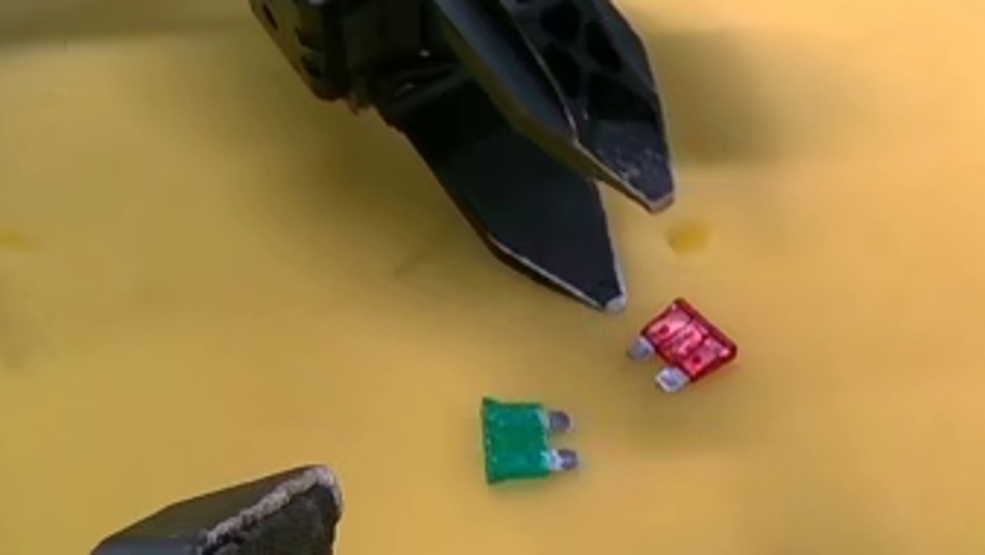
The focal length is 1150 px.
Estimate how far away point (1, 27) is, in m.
0.313
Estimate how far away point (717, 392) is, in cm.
25.5
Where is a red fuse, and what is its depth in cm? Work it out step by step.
Position in the image: (694, 349)
Edges: (652, 320), (706, 374)
Apparent size = √((706 - 652)² + (374 - 320)²) = 76 px
Real size ≈ 1.8 cm
Distance from the camera = focal length × real size / apparent size = 1150 × 1.8 / 76 = 27.2 cm
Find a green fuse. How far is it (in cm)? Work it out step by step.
Position in the image: (518, 451)
Edges: (525, 403), (532, 476)
Apparent size = √((532 - 525)² + (476 - 403)²) = 73 px
Real size ≈ 1.6 cm
Distance from the camera = focal length × real size / apparent size = 1150 × 1.6 / 73 = 25.2 cm
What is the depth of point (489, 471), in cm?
23.3
